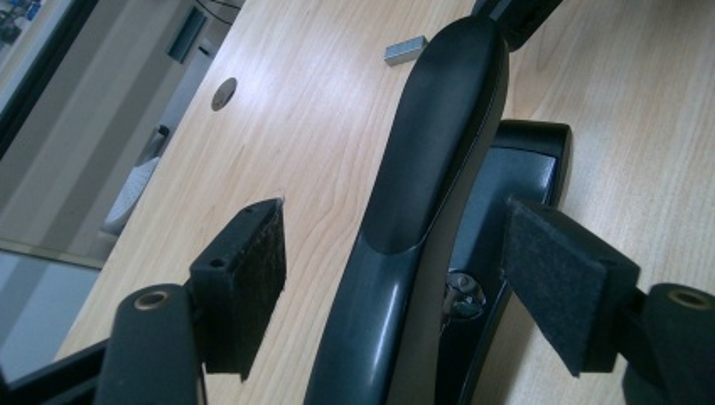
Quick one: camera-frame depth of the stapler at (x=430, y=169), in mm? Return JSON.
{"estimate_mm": 125}
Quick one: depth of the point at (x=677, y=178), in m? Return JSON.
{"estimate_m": 0.166}
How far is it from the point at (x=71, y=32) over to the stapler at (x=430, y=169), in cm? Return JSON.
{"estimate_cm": 115.5}
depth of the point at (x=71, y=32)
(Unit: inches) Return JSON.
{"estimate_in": 35.8}
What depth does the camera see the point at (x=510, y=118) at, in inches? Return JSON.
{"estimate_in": 8.6}
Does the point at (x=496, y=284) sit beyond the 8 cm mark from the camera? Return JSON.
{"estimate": true}
